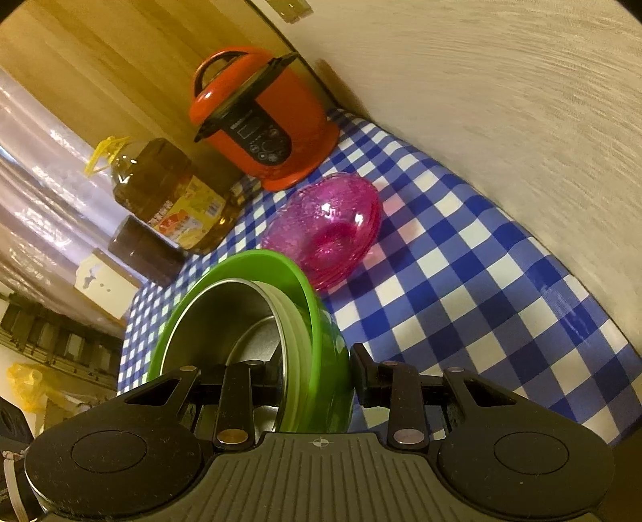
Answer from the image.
(1) Compare the steel bowl seen at <225, 317> with the green bowl seen at <321, 321>: which one is closer to the camera?
A) the green bowl
B) the steel bowl
Solution: A) the green bowl
(2) Between the point at <93, 264> and the point at <116, 128>, which is nearer the lens?
A) the point at <116, 128>
B) the point at <93, 264>
Solution: A) the point at <116, 128>
(3) between the point at <334, 192> and the point at <112, 159> which is further from camera
A) the point at <334, 192>
B) the point at <112, 159>
Solution: B) the point at <112, 159>
(4) So how far is the green bowl seen at <321, 321> from the steel bowl seen at <225, 317>?
A) 16.2 cm
B) 8.1 cm
Solution: B) 8.1 cm
(5) In this picture, how far from the camera is the point at <384, 134>?
A) 46.5 cm
B) 74.9 cm
C) 120.8 cm
Solution: A) 46.5 cm
